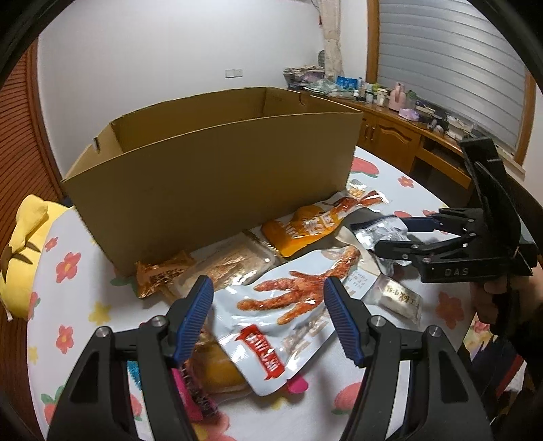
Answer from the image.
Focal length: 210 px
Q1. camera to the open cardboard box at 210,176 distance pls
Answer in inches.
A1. 6.3 in

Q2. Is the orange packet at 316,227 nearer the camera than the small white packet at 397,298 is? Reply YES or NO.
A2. NO

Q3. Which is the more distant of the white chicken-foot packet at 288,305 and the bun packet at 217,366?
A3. the white chicken-foot packet

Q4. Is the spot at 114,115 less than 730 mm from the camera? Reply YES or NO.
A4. NO

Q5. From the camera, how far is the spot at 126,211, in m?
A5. 0.136 m

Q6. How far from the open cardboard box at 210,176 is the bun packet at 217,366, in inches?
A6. 5.4 in

